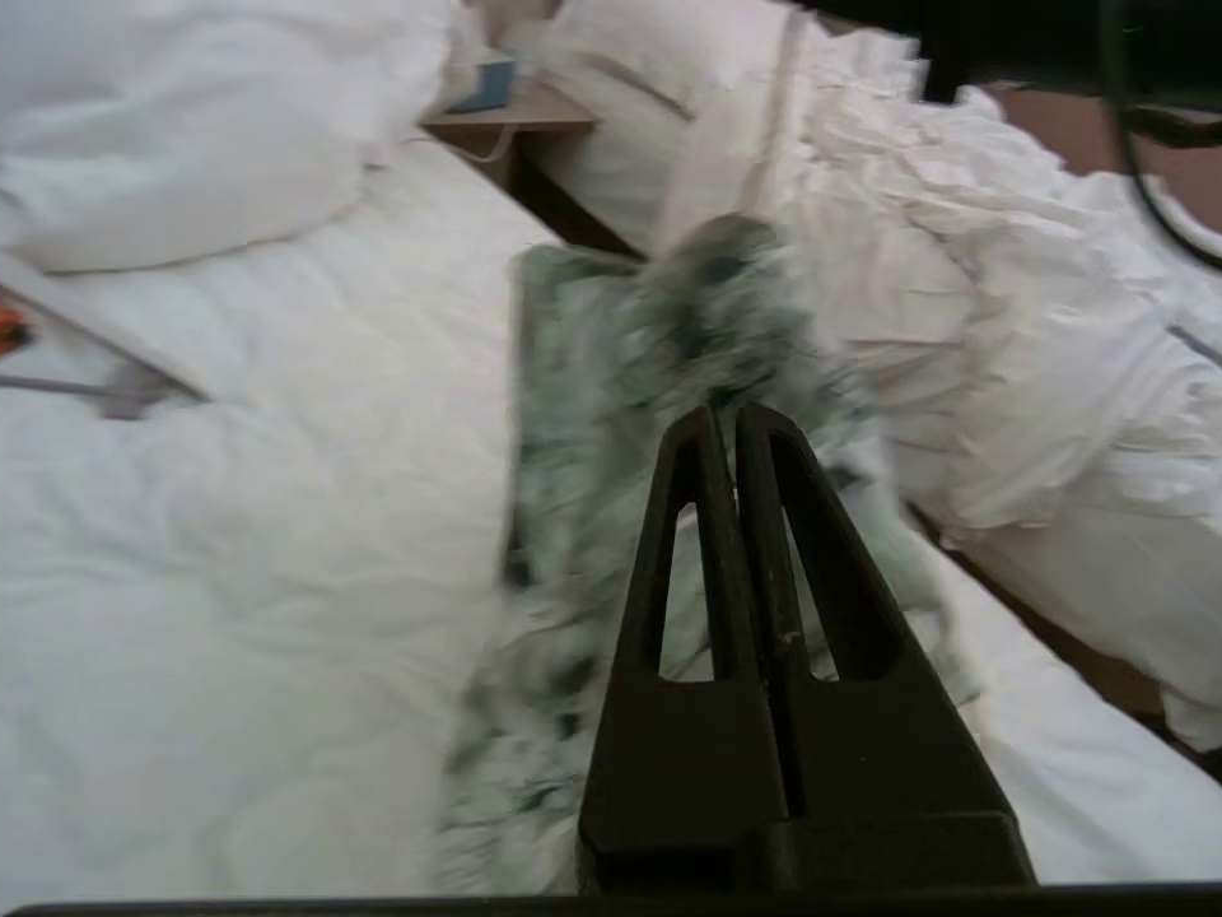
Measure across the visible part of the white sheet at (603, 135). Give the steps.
Physical size ≈ 26.0 cm
Endpoints: (570, 194), (632, 84)
Size in pixels = √((632 − 570)² + (194 − 84)²) = 126 px
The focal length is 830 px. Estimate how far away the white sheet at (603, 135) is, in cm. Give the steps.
Depth = focal length × physical size ÷ size in pixels = 830 × 26.0 ÷ 126 = 171.3 cm
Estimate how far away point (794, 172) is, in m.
1.357
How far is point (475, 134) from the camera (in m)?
1.554
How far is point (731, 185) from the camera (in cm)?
138.2
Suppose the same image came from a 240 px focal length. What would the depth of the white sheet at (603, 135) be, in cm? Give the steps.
Depth = focal length × physical size ÷ size in pixels = 240 × 26.0 ÷ 126 = 49.5 cm
